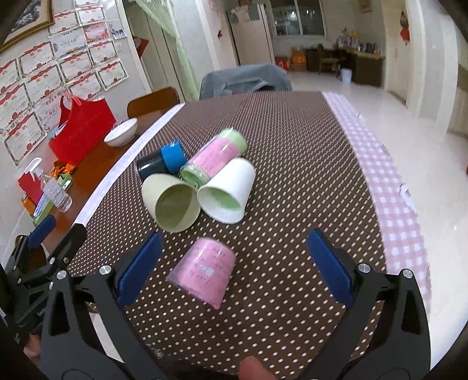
- If an editor dragged the two together until they overlapped, respecting occlusion by depth, which of the white cup located at column 223, row 198 or the pink cup located at column 204, row 271 would get covered?
Options: the white cup | the pink cup
- the white cup
- If detections are sorted by top-left-origin y in ascending order, which comes first, the blue cap located at column 174, row 158 or the pink cup located at column 204, row 271?
Options: the blue cap | the pink cup
- the blue cap
- If a lamp at the camera lit two equally pale objects, which would get more light, the white cup located at column 223, row 198 or the pink cup located at column 204, row 271?
Options: the pink cup | the white cup
- the pink cup
